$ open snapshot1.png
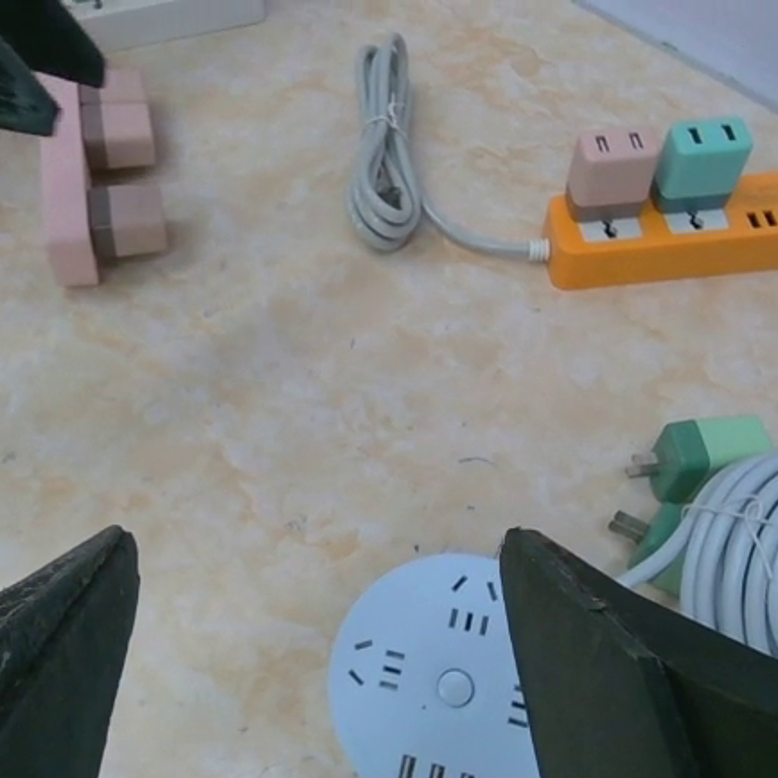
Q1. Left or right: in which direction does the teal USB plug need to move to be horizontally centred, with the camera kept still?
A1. left

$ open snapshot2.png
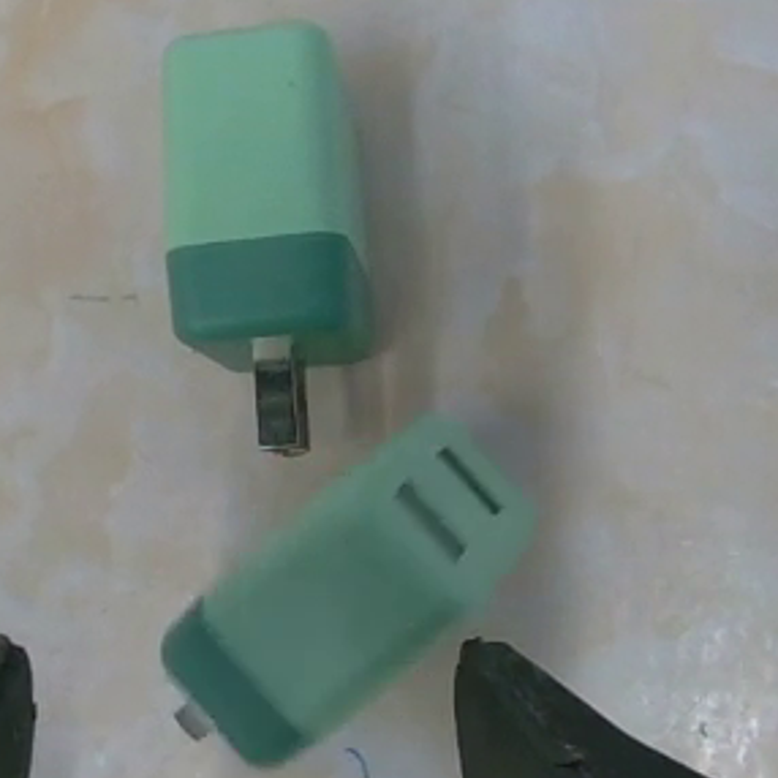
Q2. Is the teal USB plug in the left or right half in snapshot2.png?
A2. left

